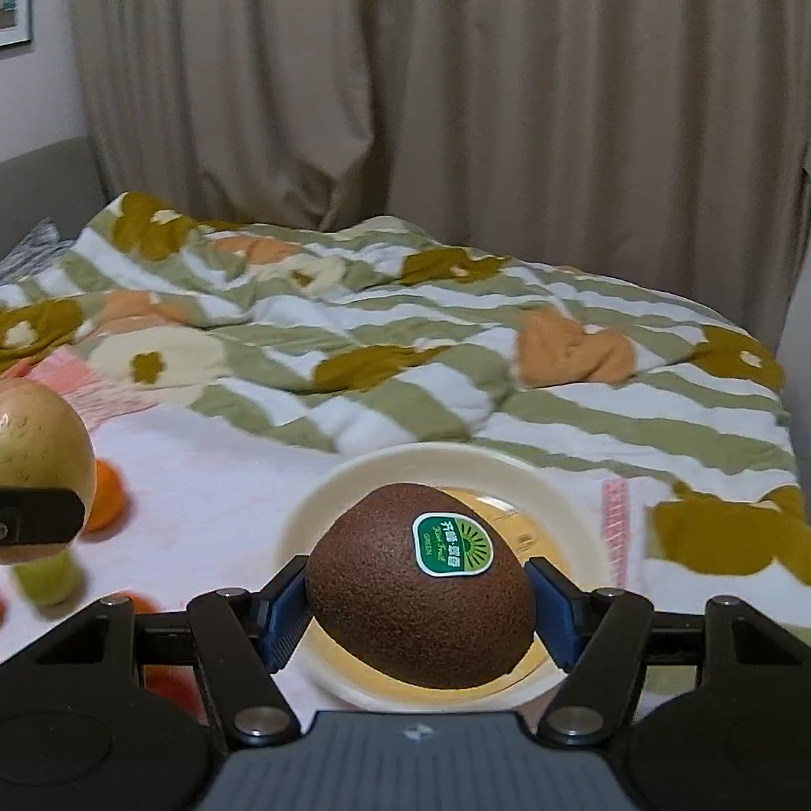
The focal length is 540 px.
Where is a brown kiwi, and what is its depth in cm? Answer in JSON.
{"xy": [420, 587], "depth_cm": 11.3}
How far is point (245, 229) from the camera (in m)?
1.373
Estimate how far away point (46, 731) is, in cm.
4.5
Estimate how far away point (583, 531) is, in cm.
32.4
